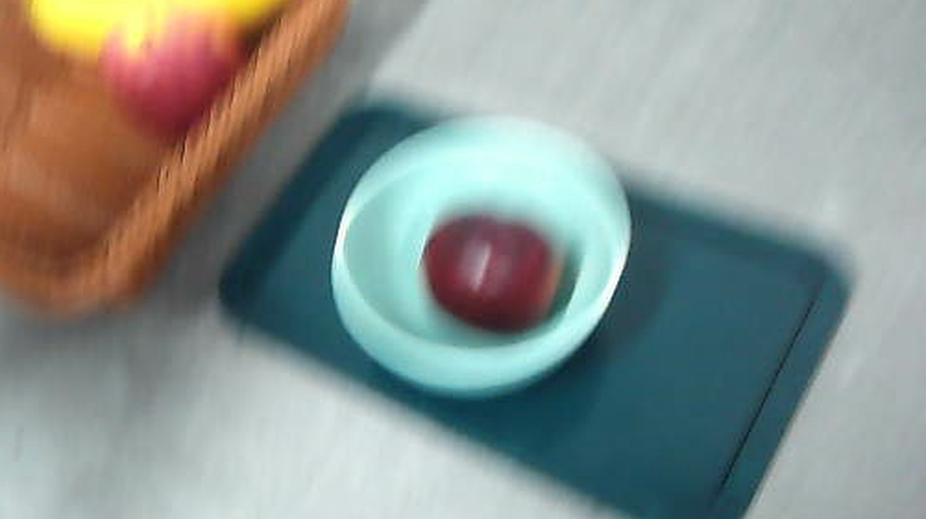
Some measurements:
<question>What's the actual width across the teal bowl? Give it in mm.</question>
<answer>Close to 124 mm.</answer>
<question>In this image, is the plum seen at (x=492, y=268) narrower than 100 mm?</question>
<answer>Yes.</answer>
